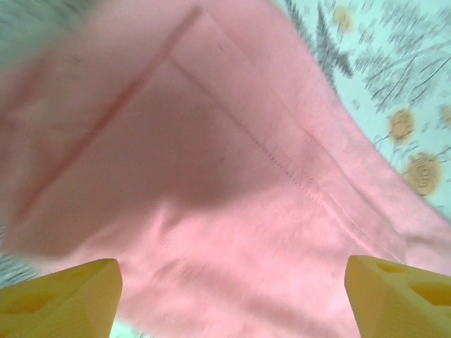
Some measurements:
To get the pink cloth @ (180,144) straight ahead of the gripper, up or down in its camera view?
up
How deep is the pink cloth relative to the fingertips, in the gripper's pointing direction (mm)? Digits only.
61
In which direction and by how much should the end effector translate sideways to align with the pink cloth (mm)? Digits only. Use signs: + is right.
-26
